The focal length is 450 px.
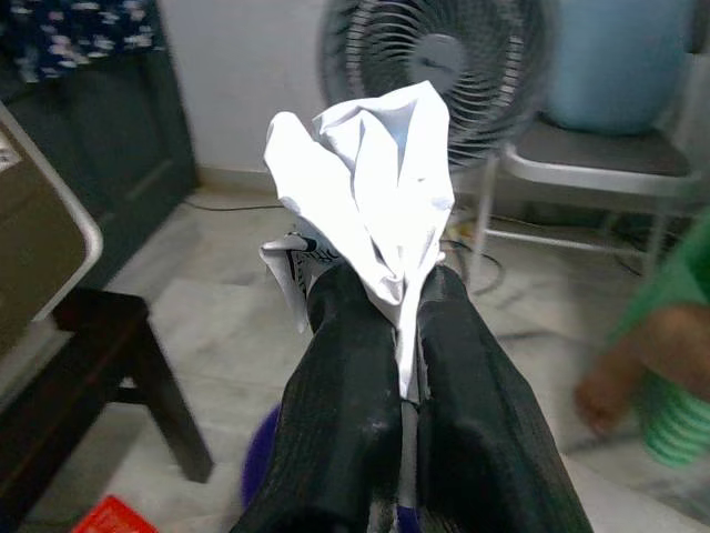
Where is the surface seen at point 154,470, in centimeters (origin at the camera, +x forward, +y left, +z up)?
(83.6, 37.0, -38.5)

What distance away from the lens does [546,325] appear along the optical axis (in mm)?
1073

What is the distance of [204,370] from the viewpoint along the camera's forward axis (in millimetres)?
986

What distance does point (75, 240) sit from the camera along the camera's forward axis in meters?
0.45

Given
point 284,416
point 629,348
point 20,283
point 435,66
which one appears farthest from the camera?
point 629,348

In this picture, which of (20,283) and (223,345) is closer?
(20,283)

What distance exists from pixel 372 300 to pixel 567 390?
1012mm

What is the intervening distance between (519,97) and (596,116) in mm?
627

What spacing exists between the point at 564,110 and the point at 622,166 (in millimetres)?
205

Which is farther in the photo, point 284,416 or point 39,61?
point 39,61

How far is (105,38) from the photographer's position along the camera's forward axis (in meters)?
1.02

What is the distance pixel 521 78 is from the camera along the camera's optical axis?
49.2 centimetres

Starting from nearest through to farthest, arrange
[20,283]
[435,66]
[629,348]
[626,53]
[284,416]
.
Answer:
[284,416] < [20,283] < [435,66] < [629,348] < [626,53]

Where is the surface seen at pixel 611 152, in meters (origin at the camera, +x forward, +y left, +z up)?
(0.936, -0.533, 0.226)

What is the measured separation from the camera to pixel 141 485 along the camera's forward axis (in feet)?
2.69

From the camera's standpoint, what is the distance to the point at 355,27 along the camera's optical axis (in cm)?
48.1

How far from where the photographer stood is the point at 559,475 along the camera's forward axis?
0.190 ft

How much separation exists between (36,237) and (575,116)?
103.3 centimetres

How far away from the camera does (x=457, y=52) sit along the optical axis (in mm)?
481

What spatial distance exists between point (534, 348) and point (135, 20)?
1182mm

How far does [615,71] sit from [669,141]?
193 mm

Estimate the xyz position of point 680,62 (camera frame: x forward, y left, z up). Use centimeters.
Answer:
(95.5, -68.7, 42.0)

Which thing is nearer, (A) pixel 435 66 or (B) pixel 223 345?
(A) pixel 435 66
